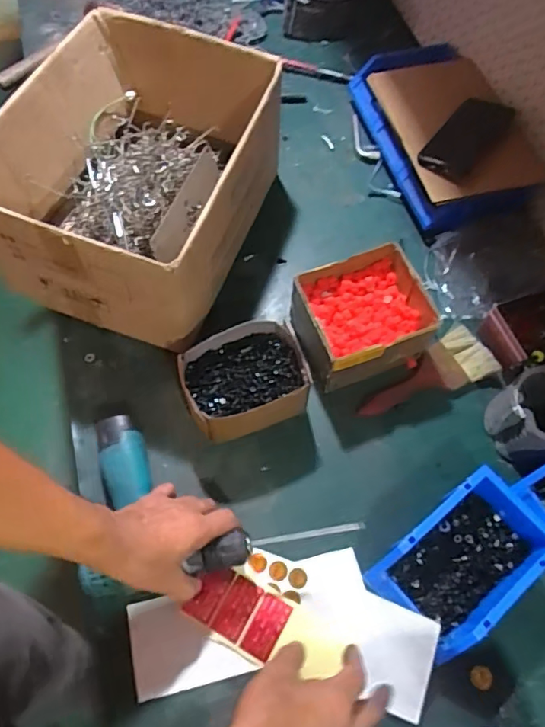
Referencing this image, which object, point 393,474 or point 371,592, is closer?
point 371,592

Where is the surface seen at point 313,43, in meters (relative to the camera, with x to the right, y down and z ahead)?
(0.081, -0.622, 1.031)

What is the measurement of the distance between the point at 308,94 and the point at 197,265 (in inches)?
21.66

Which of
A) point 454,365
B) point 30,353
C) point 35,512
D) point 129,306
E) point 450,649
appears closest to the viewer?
point 35,512

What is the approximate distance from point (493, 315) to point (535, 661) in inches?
16.53

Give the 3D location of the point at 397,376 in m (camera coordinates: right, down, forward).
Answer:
(0.170, 0.017, 0.722)

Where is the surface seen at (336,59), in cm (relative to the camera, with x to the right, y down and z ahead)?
(12.9, -60.7, 106.1)

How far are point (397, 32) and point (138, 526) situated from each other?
1.047m

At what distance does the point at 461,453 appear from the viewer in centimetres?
67.8

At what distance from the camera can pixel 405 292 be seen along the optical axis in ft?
2.345

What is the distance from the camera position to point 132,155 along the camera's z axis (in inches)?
29.95

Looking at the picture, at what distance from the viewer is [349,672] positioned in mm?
470

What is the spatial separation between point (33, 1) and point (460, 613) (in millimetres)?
1336

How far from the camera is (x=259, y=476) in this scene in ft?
2.175

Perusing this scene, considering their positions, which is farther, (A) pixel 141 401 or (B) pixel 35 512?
(A) pixel 141 401

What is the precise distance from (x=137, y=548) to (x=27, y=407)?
1.131m

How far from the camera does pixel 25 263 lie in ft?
2.158

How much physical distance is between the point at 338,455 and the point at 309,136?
1.875 ft

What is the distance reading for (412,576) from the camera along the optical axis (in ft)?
1.972

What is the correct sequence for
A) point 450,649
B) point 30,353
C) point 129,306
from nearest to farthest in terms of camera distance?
point 450,649 → point 129,306 → point 30,353

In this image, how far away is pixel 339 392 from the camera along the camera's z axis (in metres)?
0.708

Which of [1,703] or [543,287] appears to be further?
[543,287]

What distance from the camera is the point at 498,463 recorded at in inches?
26.56
